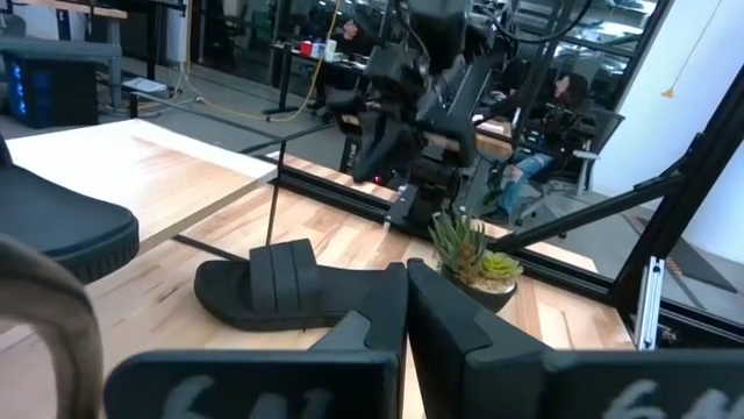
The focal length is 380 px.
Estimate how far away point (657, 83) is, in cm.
370.2
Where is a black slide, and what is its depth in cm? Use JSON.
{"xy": [272, 292], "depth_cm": 40.5}
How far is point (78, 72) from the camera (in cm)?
281.7
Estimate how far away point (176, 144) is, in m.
0.433
